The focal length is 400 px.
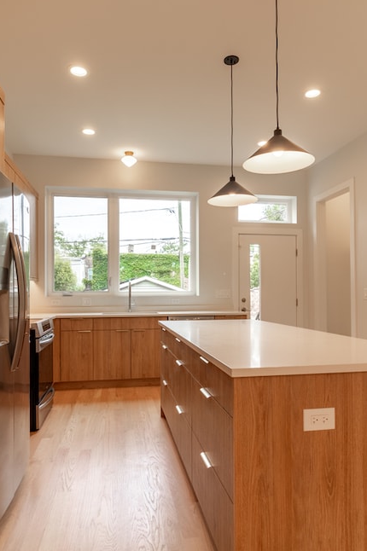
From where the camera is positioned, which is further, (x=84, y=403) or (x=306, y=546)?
(x=84, y=403)

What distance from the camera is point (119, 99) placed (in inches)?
145

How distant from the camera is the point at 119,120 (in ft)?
13.6

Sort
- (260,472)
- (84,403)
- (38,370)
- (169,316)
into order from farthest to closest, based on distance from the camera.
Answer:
(169,316) → (84,403) → (38,370) → (260,472)

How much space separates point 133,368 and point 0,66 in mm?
3261

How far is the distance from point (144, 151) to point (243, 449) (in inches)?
172

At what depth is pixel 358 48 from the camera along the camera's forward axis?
2.91 metres

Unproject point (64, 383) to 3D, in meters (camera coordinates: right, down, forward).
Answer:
(-1.41, 1.28, 4.72)

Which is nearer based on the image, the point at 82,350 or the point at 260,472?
the point at 260,472

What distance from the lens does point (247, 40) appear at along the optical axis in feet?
9.23

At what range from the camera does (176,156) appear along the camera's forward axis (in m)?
5.27

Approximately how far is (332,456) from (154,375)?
3486 millimetres

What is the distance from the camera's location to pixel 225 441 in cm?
146

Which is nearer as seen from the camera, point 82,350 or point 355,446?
point 355,446

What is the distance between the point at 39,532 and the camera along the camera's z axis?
1.90 meters

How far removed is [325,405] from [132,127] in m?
3.74

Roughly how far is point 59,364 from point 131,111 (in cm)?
286

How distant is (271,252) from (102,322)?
2604 millimetres

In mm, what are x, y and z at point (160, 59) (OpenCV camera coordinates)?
(-174, -1658, 3067)

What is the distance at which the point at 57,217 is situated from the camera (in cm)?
542

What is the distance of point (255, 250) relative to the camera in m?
5.71

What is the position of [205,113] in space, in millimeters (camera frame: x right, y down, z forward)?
(217, -1624, 3992)

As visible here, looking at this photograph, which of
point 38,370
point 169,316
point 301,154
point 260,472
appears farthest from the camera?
point 169,316
